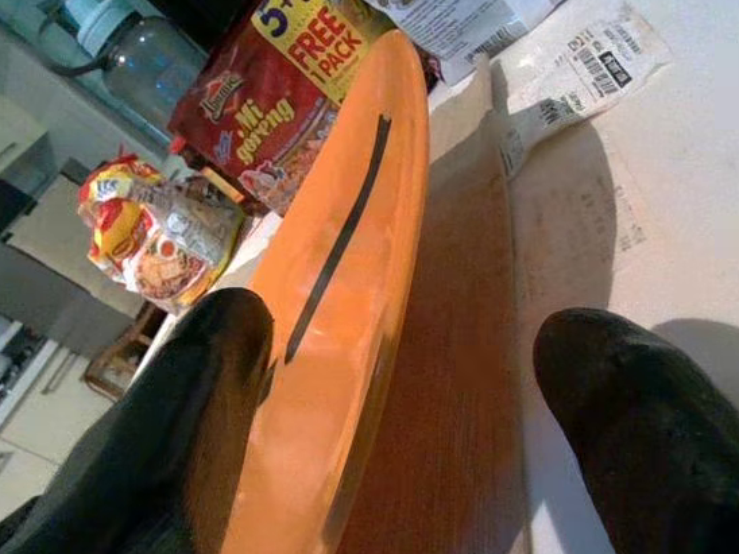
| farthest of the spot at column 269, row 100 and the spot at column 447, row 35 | The spot at column 269, row 100. |
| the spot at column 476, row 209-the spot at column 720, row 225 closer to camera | The spot at column 720, row 225. |
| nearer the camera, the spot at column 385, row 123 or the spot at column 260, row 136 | The spot at column 385, row 123. |
